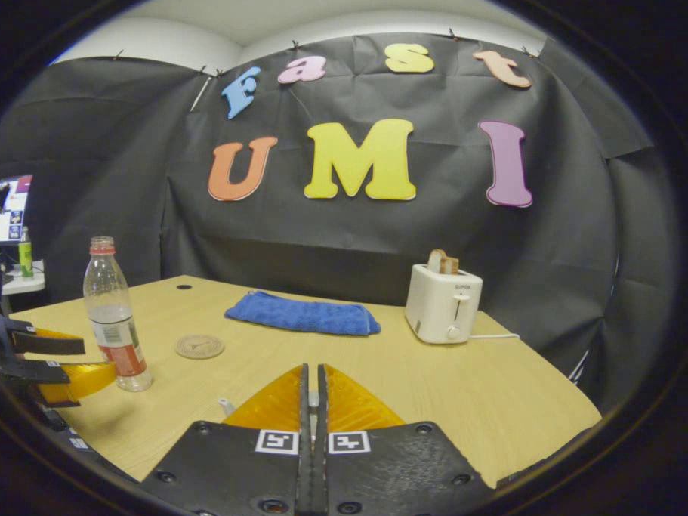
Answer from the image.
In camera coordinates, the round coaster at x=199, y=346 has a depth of 34.3cm.
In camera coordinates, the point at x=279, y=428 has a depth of 7.0cm.
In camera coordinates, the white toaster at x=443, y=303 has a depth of 44.2cm.
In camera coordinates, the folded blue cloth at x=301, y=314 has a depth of 54.1cm.
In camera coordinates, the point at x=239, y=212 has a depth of 82.4cm.
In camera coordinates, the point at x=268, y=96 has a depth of 80.6cm.
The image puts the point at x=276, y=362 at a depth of 35.1cm.
